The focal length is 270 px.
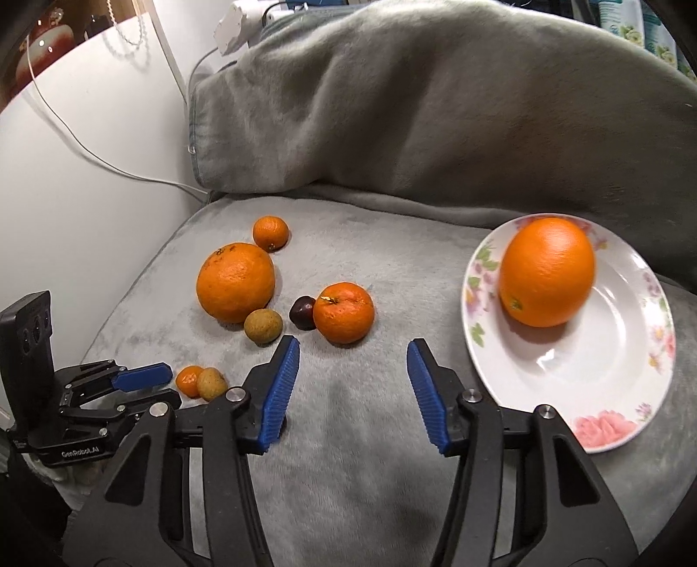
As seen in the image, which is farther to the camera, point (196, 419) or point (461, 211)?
point (461, 211)

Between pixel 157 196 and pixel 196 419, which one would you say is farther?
pixel 157 196

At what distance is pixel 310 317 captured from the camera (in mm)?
192

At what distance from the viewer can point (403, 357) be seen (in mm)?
165

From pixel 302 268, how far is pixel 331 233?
0.047 m

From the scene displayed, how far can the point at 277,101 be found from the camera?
226mm

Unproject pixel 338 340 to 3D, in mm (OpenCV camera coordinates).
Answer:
(-8, 43, 173)

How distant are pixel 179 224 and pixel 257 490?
1.333ft

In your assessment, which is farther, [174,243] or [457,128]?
[174,243]

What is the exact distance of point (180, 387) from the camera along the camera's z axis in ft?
0.551

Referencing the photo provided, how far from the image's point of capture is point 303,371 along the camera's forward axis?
17.4cm

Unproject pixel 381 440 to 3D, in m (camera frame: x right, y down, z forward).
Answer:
(0.018, 0.095, 0.132)

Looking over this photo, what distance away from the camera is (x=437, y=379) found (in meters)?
0.086

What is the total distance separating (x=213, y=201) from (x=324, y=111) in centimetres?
26.8

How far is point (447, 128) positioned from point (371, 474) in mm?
243

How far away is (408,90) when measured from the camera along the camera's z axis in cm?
17.3

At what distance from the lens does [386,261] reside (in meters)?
0.221

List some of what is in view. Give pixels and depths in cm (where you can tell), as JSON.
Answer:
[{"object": "grey cushion", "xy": [413, 109], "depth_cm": 18.7}, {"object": "small tangerine", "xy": [270, 233], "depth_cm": 25.4}, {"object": "flowered plate", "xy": [610, 370]}, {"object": "large orange", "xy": [235, 281], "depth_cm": 19.0}]
